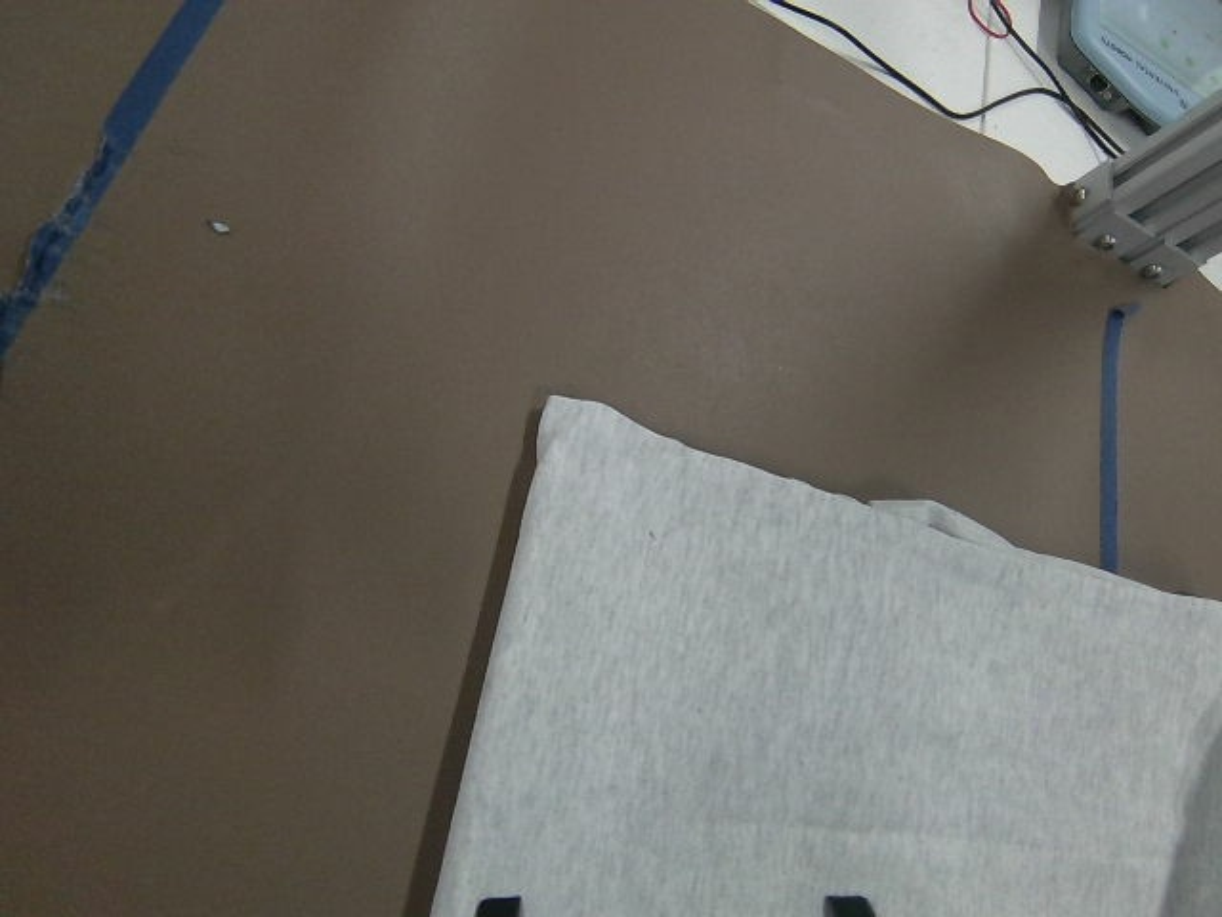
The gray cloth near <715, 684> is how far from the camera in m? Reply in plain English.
The distance between the lens and the gray cloth near <715, 684> is 0.280 m.
